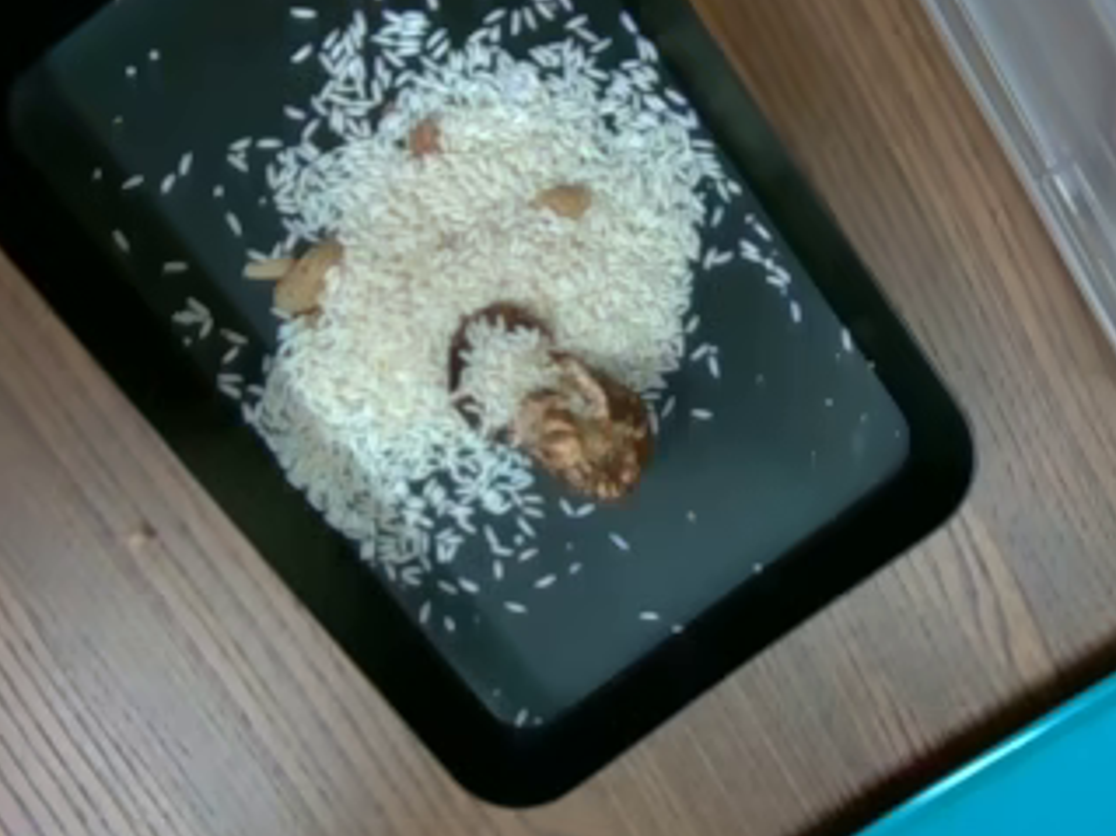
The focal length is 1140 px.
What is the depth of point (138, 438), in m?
0.346
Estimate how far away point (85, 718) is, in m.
0.364
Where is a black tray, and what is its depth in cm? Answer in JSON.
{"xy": [799, 484], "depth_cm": 36.6}
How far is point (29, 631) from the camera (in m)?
0.356
